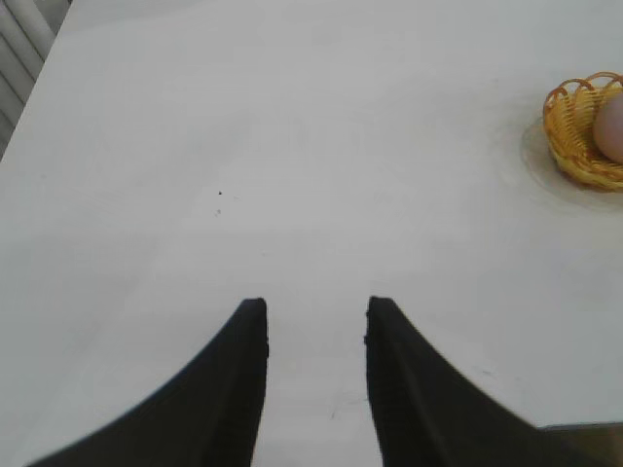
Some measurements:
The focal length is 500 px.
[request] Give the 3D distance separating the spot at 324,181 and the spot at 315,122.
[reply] about 0.073m
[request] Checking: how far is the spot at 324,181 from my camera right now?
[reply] about 0.429m
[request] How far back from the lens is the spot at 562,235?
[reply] about 0.396m
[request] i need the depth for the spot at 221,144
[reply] about 0.454m
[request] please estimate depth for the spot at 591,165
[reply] about 0.396m
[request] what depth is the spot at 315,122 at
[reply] about 0.471m
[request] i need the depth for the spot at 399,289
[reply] about 0.369m
